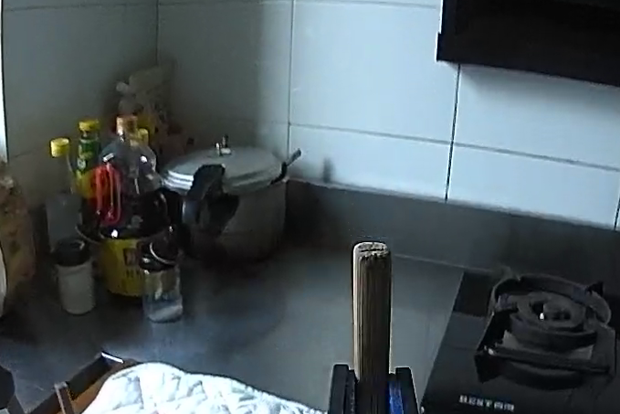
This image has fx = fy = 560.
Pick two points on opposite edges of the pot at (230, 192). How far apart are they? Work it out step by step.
Physical size ≈ 20.3 cm
Edges: (213, 258), (234, 147)
Apparent size = sqrt((234 - 213)^2 + (258 - 147)^2) = 113 px
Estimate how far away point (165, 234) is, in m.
0.815
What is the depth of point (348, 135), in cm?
106.9
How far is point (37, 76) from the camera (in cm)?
81.2
